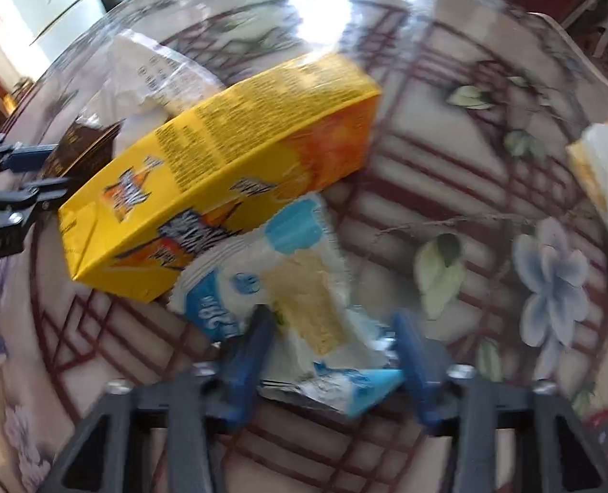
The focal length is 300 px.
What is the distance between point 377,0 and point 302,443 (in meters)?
0.36

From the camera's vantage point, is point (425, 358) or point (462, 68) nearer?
point (425, 358)

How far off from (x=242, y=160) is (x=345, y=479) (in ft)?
0.46

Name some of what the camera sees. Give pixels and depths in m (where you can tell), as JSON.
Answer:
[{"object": "yellow carton", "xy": [233, 163], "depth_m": 0.089}, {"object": "brown pack", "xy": [84, 148]}]

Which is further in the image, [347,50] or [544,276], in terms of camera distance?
[347,50]

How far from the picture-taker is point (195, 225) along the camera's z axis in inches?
4.07

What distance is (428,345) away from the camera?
8.2cm

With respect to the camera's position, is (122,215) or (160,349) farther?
(160,349)

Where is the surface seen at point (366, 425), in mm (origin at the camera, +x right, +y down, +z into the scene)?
(26, 79, 112)

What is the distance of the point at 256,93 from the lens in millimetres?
97

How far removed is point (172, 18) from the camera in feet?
0.75

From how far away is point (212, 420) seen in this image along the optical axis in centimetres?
6.3

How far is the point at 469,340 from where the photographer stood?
12.0 cm

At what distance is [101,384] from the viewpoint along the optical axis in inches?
4.78

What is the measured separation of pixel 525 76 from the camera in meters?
0.18

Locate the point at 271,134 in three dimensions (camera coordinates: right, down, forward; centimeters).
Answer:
(-1.1, -3.6, 9.1)

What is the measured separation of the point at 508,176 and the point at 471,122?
44 millimetres
